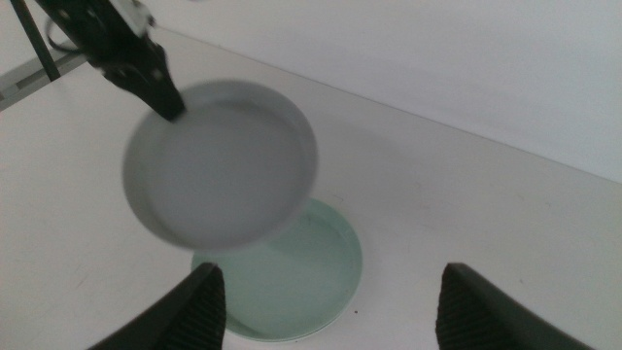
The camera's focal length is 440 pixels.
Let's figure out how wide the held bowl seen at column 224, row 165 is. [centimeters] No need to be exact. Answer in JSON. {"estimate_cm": 19}
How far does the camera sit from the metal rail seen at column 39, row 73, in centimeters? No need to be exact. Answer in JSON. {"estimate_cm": 81}
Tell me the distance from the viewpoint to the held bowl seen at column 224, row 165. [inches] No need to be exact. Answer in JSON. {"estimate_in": 17}
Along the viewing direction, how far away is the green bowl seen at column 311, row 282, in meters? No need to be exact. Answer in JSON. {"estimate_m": 0.48}
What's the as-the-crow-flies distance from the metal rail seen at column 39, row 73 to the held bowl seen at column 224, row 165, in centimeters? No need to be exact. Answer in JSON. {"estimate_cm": 58}
